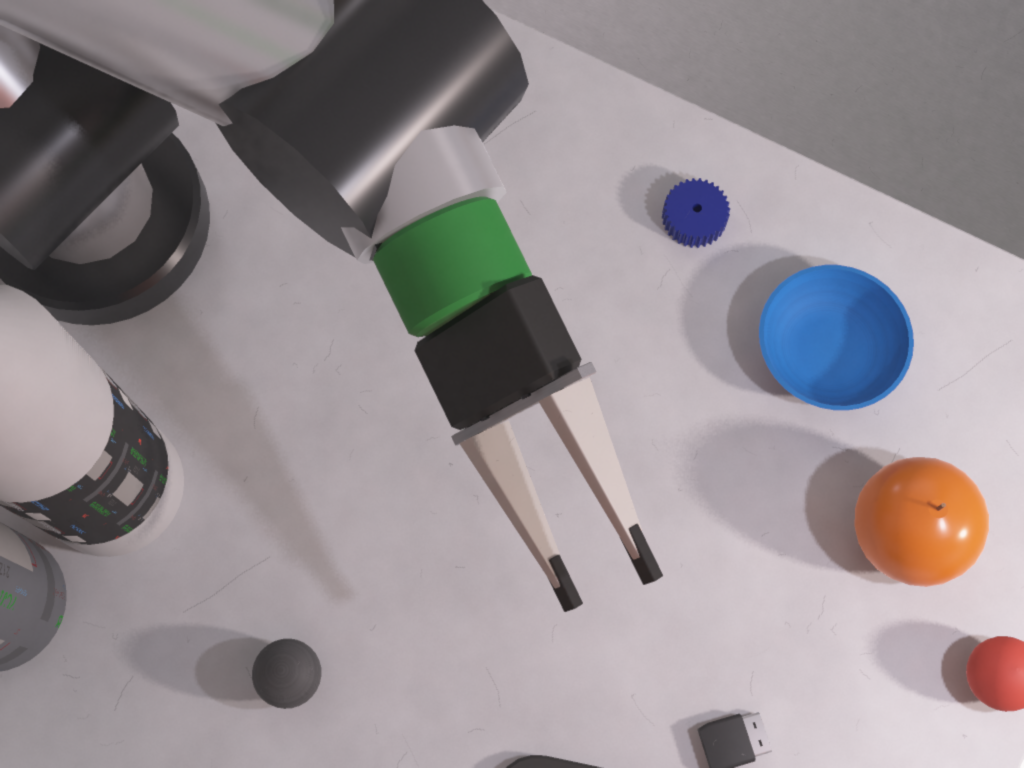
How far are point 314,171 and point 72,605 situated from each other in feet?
1.132

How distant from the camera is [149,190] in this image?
86.0 centimetres

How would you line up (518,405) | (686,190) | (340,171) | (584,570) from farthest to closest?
(686,190), (584,570), (518,405), (340,171)

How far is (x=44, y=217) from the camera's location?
73.9cm

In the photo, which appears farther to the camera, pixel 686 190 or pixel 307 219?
pixel 686 190

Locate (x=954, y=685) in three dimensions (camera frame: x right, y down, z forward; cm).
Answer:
(26.1, 17.8, 80.9)

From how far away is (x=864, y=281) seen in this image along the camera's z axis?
861 millimetres

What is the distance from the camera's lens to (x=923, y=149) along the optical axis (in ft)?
5.615

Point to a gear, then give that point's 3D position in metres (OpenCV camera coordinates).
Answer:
[695, 213], at (0.118, -0.110, 0.882)

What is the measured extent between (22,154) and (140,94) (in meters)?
0.072

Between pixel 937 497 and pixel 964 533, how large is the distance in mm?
25

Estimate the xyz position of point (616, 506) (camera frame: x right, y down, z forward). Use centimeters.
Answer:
(5.0, 5.8, 65.4)

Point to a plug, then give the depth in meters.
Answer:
(734, 740), 0.791 meters

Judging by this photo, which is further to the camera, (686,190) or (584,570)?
(686,190)

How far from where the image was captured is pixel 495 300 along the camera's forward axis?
0.658m

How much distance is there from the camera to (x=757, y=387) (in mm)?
864

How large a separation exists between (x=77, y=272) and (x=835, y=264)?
481 millimetres

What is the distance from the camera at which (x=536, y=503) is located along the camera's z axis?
70.7cm

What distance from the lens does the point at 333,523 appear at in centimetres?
83.9
